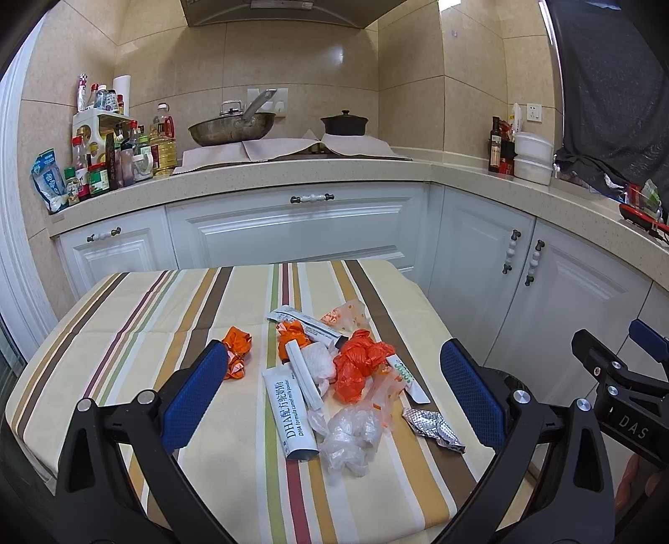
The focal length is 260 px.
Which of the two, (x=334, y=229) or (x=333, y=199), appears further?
(x=334, y=229)

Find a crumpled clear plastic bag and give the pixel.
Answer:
[353,433]

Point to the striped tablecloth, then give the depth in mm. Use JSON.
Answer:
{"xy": [176, 318], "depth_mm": 384}

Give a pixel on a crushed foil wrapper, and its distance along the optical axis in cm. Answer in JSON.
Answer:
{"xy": [433, 427], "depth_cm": 21.6}

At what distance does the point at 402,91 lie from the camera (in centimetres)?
94.8

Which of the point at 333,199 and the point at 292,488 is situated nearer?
the point at 292,488

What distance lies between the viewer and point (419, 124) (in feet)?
3.000

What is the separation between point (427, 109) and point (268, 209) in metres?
0.759

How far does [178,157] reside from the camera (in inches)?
36.31

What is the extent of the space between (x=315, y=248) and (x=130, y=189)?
0.548 meters

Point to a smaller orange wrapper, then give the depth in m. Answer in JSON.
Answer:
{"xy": [236, 350], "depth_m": 0.289}

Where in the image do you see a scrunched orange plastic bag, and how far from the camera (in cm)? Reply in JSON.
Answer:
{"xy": [360, 368], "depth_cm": 26.9}

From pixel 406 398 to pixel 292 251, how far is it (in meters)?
0.542

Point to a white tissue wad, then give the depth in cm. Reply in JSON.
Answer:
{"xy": [318, 362], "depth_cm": 27.6}

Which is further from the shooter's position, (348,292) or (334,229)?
(334,229)

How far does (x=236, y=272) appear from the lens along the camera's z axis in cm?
54.1

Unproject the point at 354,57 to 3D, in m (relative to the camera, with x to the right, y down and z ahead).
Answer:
(0.097, -1.087, 0.981)

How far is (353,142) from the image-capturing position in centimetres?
80.5

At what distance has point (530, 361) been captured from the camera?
0.516 m

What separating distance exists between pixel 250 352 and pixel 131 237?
501 millimetres

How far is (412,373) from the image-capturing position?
0.297 m

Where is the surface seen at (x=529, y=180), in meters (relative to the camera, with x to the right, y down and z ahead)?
(0.758, -0.353, 0.753)

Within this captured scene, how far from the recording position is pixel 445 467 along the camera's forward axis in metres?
0.179
